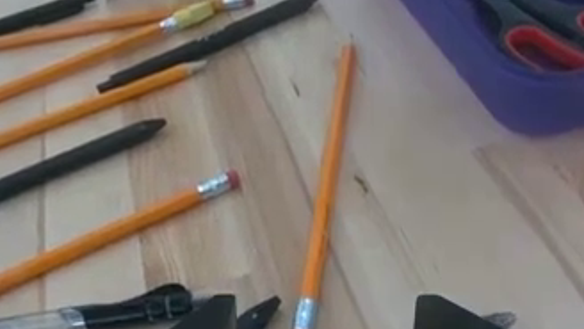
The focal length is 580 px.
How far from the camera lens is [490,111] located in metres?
0.277

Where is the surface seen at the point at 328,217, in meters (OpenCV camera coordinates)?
(0.015, 0.023, 0.244)

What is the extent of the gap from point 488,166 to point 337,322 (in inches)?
3.93

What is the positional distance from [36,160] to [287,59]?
0.145m

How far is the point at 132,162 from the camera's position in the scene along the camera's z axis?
287 mm

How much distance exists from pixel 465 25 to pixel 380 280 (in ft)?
0.421

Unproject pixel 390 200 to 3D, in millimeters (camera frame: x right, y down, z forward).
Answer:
(42, 16, 249)

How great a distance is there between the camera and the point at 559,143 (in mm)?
260

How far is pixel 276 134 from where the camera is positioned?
0.287 meters

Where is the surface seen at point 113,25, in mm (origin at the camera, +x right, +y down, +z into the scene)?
(-115, -89, 377)

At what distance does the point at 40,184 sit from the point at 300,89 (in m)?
0.141

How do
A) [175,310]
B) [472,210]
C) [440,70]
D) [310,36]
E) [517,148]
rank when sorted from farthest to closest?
[310,36]
[440,70]
[517,148]
[472,210]
[175,310]

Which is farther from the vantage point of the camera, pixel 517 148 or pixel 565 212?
pixel 517 148

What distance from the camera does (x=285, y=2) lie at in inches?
14.08

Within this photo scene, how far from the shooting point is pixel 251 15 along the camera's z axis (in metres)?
0.354

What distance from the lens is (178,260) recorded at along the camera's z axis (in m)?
0.241

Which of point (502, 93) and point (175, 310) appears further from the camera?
point (502, 93)

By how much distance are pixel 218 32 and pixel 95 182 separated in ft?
0.389

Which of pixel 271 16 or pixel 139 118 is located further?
pixel 271 16

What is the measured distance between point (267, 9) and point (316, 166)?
13.0 cm

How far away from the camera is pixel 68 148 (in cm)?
30.0

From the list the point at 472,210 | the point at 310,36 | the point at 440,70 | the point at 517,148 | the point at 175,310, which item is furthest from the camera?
the point at 310,36

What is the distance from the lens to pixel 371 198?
251mm
